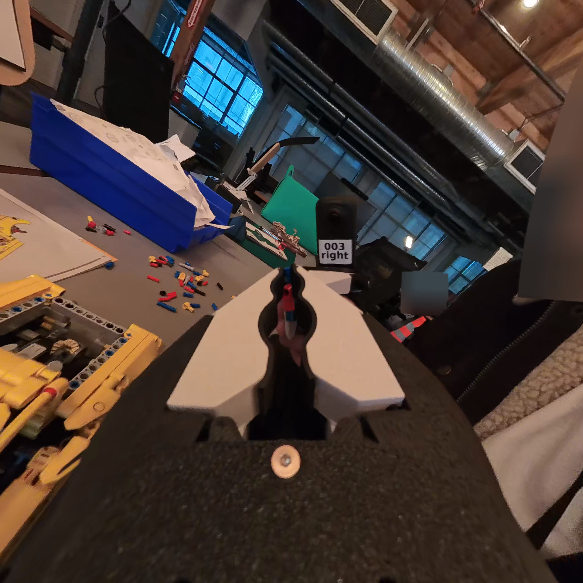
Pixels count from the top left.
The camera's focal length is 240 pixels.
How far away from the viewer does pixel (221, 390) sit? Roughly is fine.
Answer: Roughly 7 cm.
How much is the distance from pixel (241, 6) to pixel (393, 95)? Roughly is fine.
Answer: I get 294 cm.
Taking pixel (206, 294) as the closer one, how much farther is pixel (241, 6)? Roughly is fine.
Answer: Estimated 366 cm.
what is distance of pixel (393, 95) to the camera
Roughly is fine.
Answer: Maybe 398 cm.
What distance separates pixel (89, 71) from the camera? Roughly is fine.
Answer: It's roughly 343 cm from the lens.
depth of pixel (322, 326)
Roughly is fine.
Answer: I'd estimate 9 cm.
